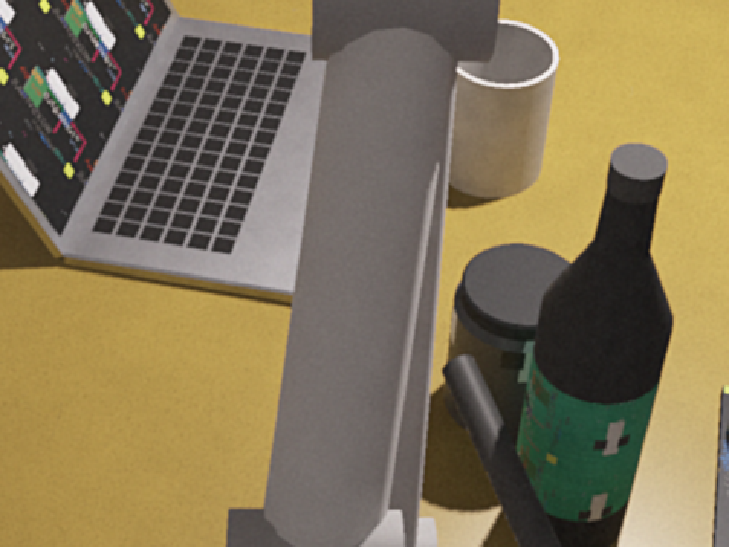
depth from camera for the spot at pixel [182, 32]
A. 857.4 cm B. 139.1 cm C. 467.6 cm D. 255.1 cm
B. 139.1 cm
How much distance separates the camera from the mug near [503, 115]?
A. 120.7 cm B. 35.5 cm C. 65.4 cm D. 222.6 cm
A. 120.7 cm
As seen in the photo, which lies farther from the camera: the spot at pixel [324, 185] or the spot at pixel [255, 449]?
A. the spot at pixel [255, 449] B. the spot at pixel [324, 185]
A. the spot at pixel [255, 449]
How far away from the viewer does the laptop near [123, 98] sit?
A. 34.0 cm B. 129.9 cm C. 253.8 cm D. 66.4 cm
B. 129.9 cm
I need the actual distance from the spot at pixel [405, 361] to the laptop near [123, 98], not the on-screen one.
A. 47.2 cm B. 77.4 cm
B. 77.4 cm
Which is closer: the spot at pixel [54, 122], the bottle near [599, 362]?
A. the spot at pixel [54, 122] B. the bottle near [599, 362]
B. the bottle near [599, 362]
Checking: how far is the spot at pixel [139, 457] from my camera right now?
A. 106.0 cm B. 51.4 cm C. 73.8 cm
A. 106.0 cm
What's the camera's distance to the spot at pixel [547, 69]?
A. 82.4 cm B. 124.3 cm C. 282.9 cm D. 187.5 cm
B. 124.3 cm
